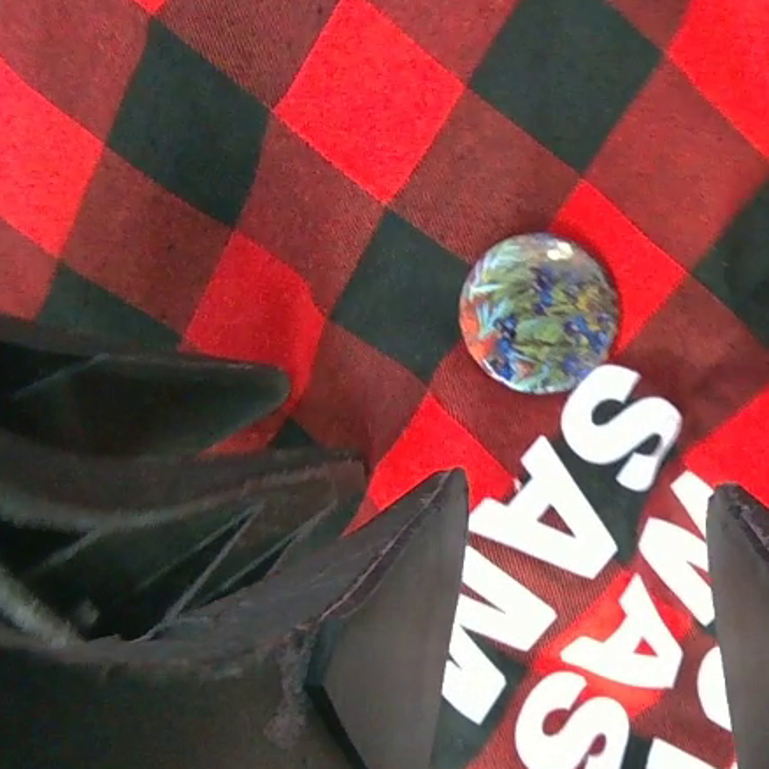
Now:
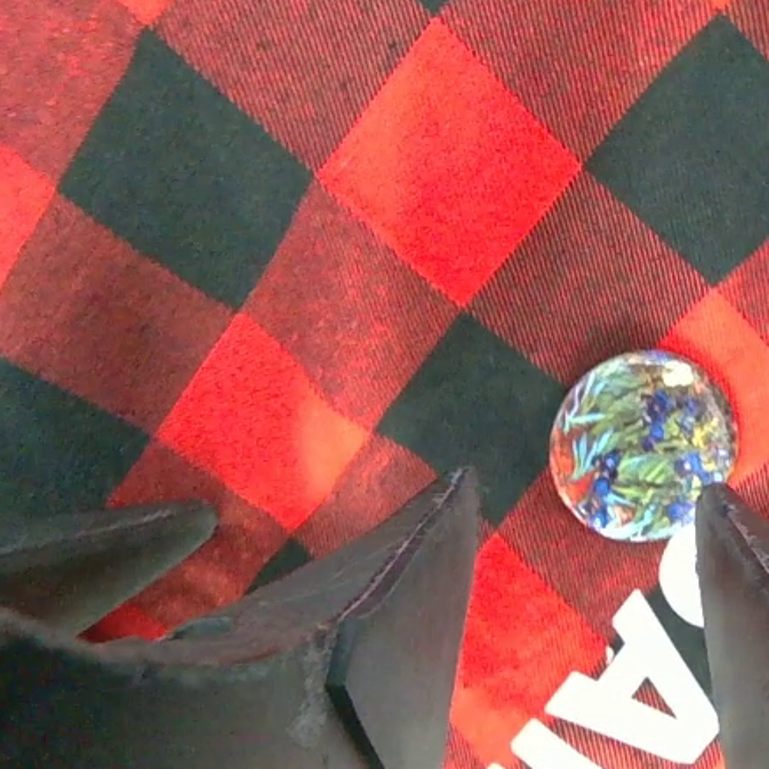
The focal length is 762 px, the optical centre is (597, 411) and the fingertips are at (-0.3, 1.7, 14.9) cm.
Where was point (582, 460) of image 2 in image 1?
[485, 323]
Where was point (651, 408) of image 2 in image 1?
[539, 279]
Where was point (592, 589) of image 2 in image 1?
[502, 431]
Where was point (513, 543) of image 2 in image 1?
[437, 395]
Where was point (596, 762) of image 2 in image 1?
[508, 574]
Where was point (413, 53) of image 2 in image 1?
[335, 14]
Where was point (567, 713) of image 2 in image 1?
[482, 530]
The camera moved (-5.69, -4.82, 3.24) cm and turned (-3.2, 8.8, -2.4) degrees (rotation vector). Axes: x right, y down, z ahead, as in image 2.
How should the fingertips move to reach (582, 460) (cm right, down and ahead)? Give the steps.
Same point in image 1: (485, 323)
Lens distortion: small
Without the rotation = (485, 323) rotated by (3.2, -8.8, 2.4) degrees = (365, 268)
Shift in x = 365 - 582 = -217 px
Pixels from centre = 365 - 597 = -232 px
Depth = (focal length * move right - pixels from centre * move ahead) / shift = (762 * (-5.69) - (-232) * 3.24) / (-217) = (-4335.78 - (-751.68)) / (-217) = -3584.1 / (-217) = 16.5 cm
Right of the camera = (x - centre x) * depth / focal length = (582 - 597) * 16.5 / 762 = -0.3 cm
Down from the camera = (y - centre y) * depth / focal length = (460 - 411) * 16.5 / 762 = 1.1 cm
Offset = (right, down, depth) - fingertips = (-0.3, 1.1, 16.5) - (-0.3, 1.7, 14.9) = (0.0, -0.6, 1.6) cm
Would the fingertips close on that exact spot? maybe
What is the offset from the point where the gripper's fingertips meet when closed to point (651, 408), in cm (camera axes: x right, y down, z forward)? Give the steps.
Same point in image 1: (539, 279)
Lens distortion: small
Without the rotation = (539, 279) rotated by (3.2, -8.8, 2.4) degrees = (424, 226)
Shift in x = 424 - 651 = -227 px
Pixels from centre = 424 - 597 = -173 px
Depth = (focal length * move right - pixels from centre * move ahead) / shift = (762 * (-5.69) - (-173) * 3.24) / (-227) = (-4335.78 - (-560.52)) / (-227) = -3775.26 / (-227) = 16.6 cm
Right of the camera = (x - centre x) * depth / focal length = (651 - 597) * 16.6 / 762 = 1.2 cm
Down from the camera = (y - centre y) * depth / focal length = (408 - 411) * 16.6 / 762 = -0.1 cm
Offset = (right, down, depth) - fingertips = (1.2, -0.1, 16.6) - (-0.3, 1.7, 14.9) = (1.5, -1.8, 1.7) cm
Would the fingertips close on that exact spot? no
